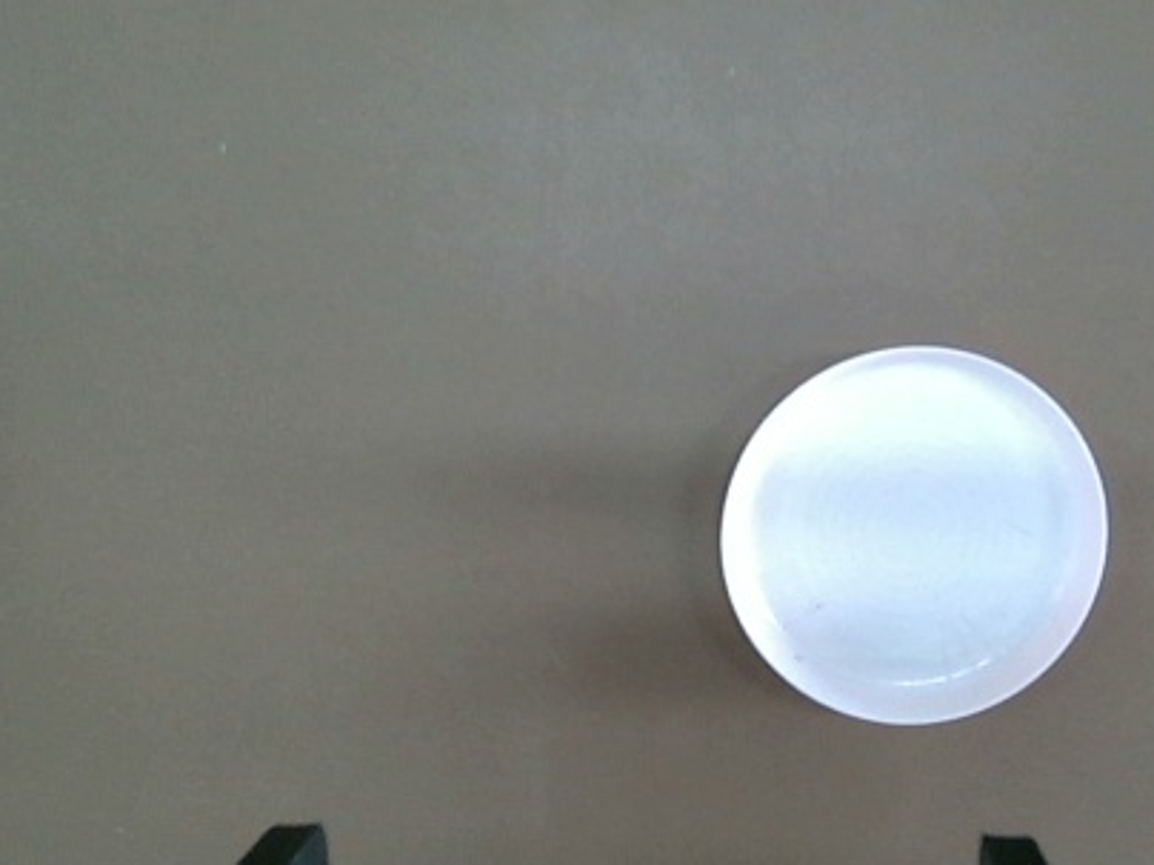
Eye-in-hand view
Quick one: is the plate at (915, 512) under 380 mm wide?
yes
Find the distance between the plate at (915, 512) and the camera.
21.4 in
